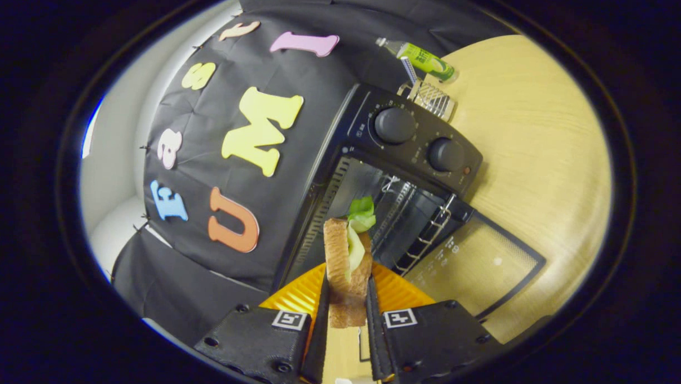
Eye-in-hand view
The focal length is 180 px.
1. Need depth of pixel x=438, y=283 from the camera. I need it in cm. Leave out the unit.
16.6
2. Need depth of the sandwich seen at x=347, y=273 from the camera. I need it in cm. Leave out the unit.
10.7
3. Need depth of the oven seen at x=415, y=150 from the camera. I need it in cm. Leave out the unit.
12.7
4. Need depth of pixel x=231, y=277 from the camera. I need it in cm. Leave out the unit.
72.8
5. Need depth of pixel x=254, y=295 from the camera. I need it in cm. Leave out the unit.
69.2
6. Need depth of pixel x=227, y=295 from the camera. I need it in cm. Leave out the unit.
63.2
